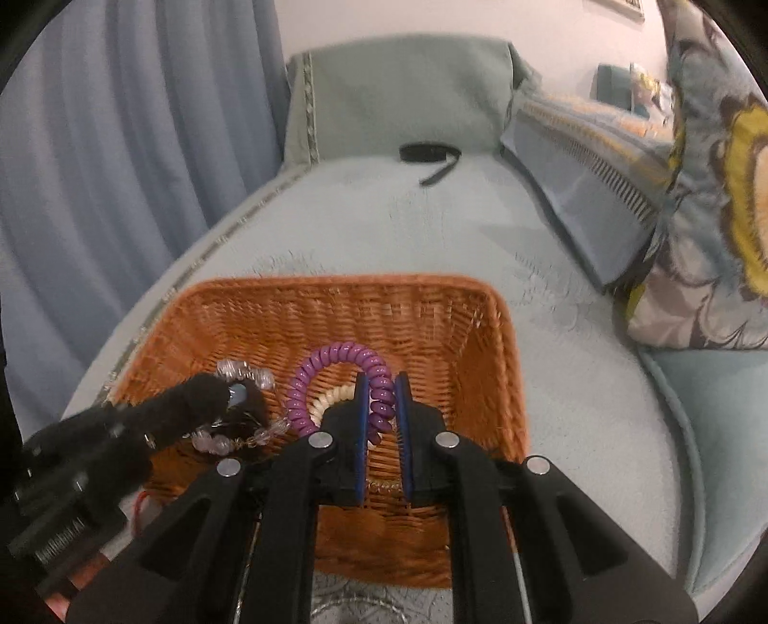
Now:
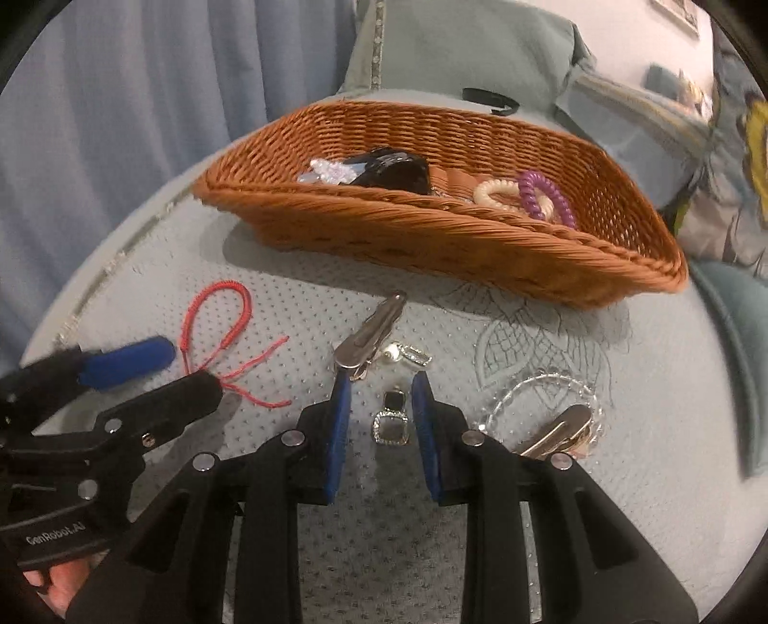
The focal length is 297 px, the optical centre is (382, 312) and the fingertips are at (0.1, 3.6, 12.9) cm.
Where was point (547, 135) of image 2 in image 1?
[420, 288]
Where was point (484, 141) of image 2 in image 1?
[346, 313]
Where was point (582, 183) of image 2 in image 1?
[466, 340]
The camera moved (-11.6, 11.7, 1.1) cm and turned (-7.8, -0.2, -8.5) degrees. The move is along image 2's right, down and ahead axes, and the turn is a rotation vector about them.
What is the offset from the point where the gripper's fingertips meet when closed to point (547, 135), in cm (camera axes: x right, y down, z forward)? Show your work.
Match in image 1: (420, 288)
Lens distortion: too large to triangulate
Estimated depth ≈ 20.1 cm
Right of the camera ≈ 14.9 cm
Down from the camera ≈ -16.0 cm
Offset = (right, down, depth) - fingertips = (14.9, -16.0, 20.1) - (0.1, 3.6, 12.9) = (14.8, -19.6, 7.2) cm
Between the fingers? no
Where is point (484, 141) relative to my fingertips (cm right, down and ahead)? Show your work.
Match in image 1: (346, 313)
Lens distortion: too large to triangulate
Estimated depth ≈ 22.1 cm
Right of the camera ≈ 9.1 cm
Down from the camera ≈ -15.2 cm
Offset = (right, down, depth) - fingertips = (9.1, -15.2, 22.1) - (0.1, 3.6, 12.9) = (9.0, -18.8, 9.2) cm
Between the fingers? no
